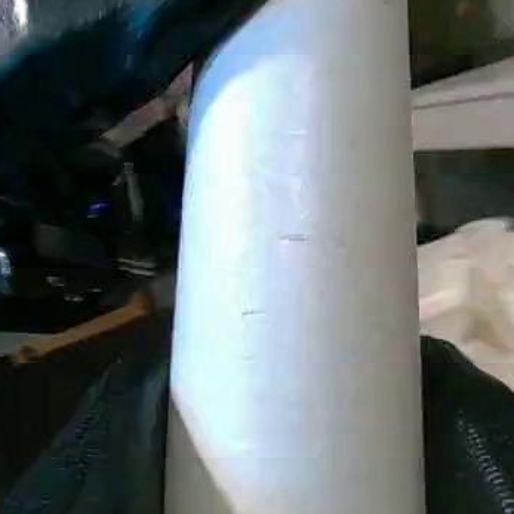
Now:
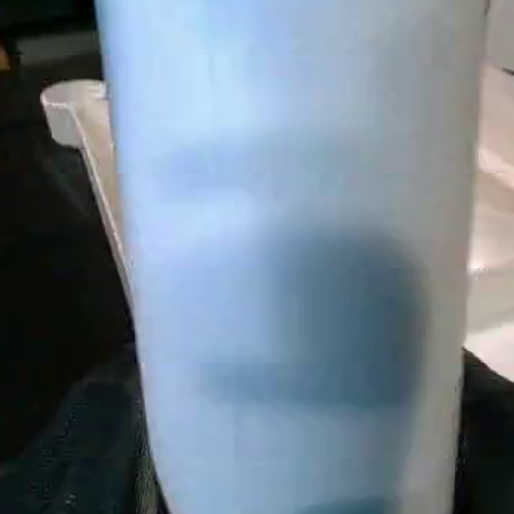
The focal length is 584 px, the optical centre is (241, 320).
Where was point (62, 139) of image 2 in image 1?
hidden
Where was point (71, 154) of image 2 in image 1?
hidden
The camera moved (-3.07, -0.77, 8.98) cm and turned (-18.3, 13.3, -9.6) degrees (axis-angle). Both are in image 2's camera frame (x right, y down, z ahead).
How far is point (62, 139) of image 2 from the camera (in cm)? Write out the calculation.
Same point in image 1: hidden, so can't triangulate
Depth by eye ≈ 54.5 cm
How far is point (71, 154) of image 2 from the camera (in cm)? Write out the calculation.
Same point in image 1: hidden, so can't triangulate
Depth by eye ≈ 52.6 cm
